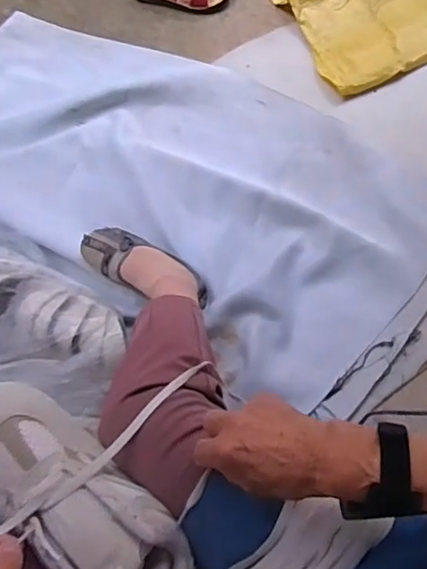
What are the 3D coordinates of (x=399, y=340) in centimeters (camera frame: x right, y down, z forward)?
(31.4, 9.4, 89.9)

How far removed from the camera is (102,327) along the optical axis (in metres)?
0.796

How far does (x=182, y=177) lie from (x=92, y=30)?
0.500 meters

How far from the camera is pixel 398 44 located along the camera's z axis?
113.2 centimetres

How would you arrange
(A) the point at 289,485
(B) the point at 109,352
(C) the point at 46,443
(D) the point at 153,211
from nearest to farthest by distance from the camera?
1. (A) the point at 289,485
2. (C) the point at 46,443
3. (B) the point at 109,352
4. (D) the point at 153,211

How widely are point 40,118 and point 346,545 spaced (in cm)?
98.5

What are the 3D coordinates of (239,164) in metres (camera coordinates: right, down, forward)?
(0.050, -0.232, 1.040)

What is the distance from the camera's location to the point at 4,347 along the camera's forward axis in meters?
0.817

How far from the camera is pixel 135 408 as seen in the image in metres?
0.542

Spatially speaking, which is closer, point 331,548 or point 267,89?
point 331,548

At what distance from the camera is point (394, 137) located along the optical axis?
1.062 meters

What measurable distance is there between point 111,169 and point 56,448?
2.171 ft

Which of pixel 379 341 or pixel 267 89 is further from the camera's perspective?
pixel 267 89

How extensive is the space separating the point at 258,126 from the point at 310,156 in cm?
12.3

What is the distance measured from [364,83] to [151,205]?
51.6 centimetres

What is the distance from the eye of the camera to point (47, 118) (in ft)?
3.704

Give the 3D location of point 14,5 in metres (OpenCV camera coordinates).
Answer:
(-0.463, -0.655, 1.297)

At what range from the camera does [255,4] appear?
1.239 m

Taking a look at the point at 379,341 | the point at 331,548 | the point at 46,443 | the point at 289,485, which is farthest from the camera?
the point at 379,341

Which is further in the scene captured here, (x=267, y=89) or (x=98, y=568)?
(x=267, y=89)

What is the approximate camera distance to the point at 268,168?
1.035 meters

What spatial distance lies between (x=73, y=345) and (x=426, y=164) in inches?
29.07

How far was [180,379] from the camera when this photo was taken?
57.9 cm
